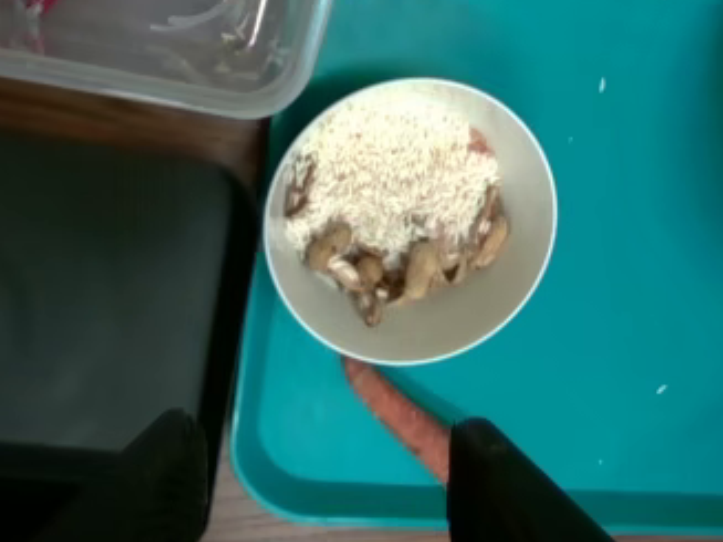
Prompt: Report the point-to-point distance between the teal serving tray located at (668, 43) and the bowl located at (438, 326). Give it in cm. Number only.
Response: 17.0

Prompt: In this image, is the bowl located at (438, 326) narrower than 7 centimeters?
Response: No.

Prompt: i need the depth for the bowl located at (438, 326)
Give it in cm. Number only.
Response: 31.5

Prompt: depth of the teal serving tray
Give it in cm. Number only.
Response: 33.2

